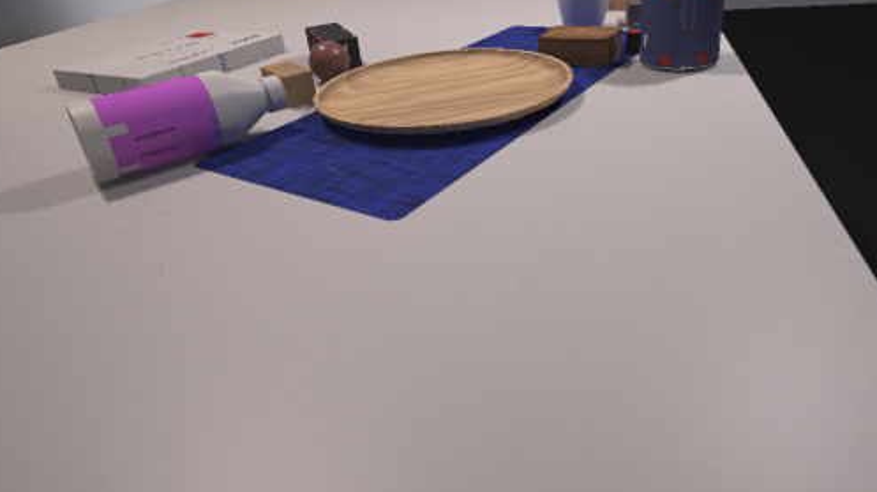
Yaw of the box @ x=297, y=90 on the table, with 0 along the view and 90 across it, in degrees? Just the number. 31
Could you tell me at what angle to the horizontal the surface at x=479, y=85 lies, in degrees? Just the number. 0
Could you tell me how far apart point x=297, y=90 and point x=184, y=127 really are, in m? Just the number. 0.14
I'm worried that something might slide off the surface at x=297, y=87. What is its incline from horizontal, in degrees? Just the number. 90
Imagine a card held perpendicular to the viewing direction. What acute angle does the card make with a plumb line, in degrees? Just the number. 31
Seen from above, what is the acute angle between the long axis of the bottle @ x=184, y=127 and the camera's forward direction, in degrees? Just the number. 59
